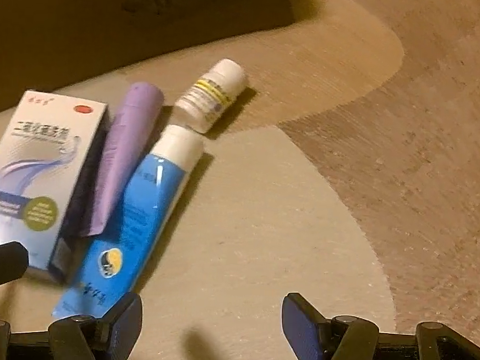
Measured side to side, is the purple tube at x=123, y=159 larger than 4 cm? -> no
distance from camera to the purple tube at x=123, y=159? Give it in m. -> about 0.238 m
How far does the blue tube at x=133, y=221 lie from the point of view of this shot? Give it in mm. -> about 225 mm
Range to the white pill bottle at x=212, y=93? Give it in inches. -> about 9.4 in
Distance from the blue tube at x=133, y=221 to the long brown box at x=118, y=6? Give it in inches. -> about 6.6 in
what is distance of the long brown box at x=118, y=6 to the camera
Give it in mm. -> about 265 mm
